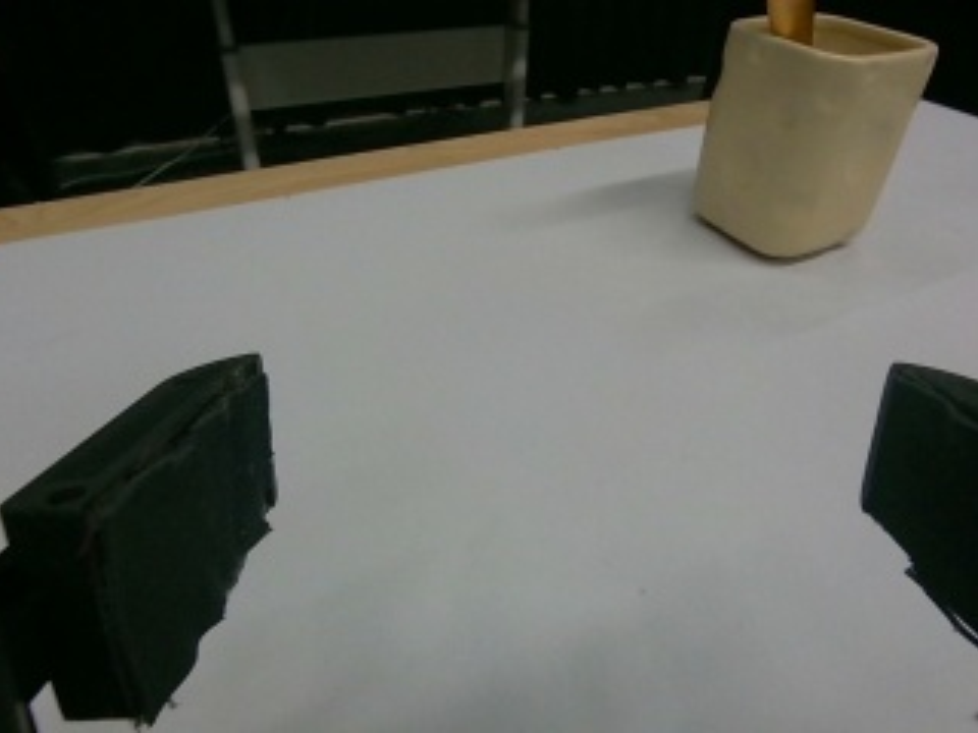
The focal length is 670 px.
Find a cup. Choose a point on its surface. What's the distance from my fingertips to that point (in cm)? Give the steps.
Where the fingertips would meet: pixel (564, 411), depth ≈ 11.4 cm
Cup: pixel (814, 102), depth ≈ 31.8 cm
Ahead = object depth - fingertip depth = 31.8 - 11.4 = 20.4 cm
Right of the fingertips ≈ 13.8 cm
Down from the fingertips ≈ -13.5 cm
Straight-line distance = √(ahead² + right² + down²) = √(20.4² + 13.8² + (-13.5)²) = 28.1 cm
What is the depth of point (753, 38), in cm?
33.3
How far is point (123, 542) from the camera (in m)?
0.060
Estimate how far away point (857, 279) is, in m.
0.367
